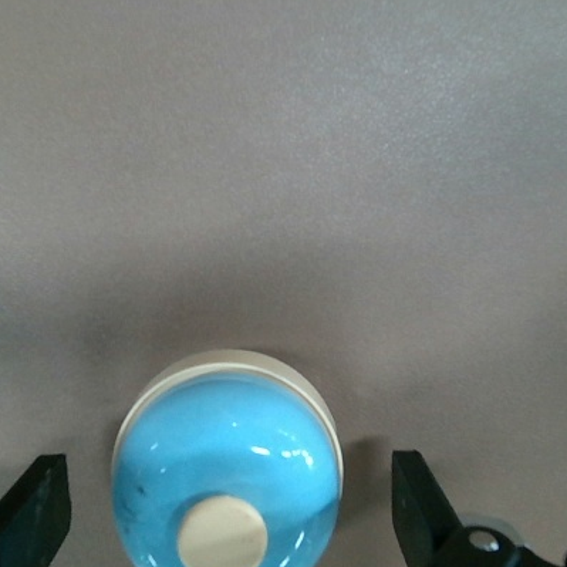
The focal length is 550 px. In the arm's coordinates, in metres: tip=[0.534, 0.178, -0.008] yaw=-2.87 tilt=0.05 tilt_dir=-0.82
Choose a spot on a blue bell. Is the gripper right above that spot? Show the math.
Blue bell: pixel (228, 475)
Spot straight below the gripper: (230, 462)
Error right in the picture: about 0.003 m
Error up in the picture: about 0.017 m (as if seen from straight overhead; perspective puts the point's pixel below the landing spot)
Picture right, in the arm's axes = (cos(yaw), sin(yaw)) = (cos(-2.87), sin(-2.87)) = (-0.963, -0.268)
Picture up, in the arm's axes = (-sin(yaw), cos(yaw)) = (0.268, -0.963)
Move = error right * picture right + error up * picture up = 0.003 * (-0.963, -0.268) + 0.017 * (0.268, -0.963) = (0.002, -0.017) m
Goal = tip + move = (0.534, 0.178) + (0.002, -0.017) = (0.536, 0.161) m
Distance to move = sqrt(0.002^2 + (-0.017)^2) = 0.017 m
Lined up (within 0.02 m)? 0.017 < 0.02, so yes
